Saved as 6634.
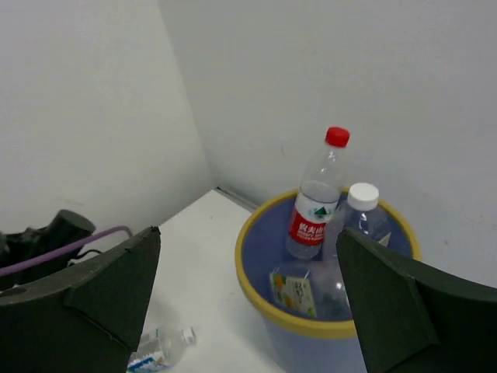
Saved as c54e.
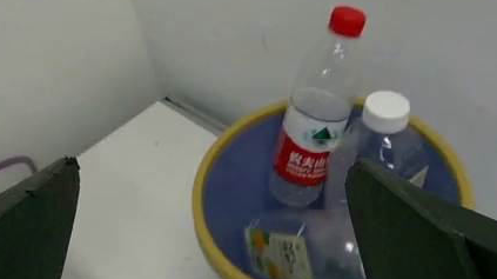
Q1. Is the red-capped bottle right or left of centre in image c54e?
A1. right

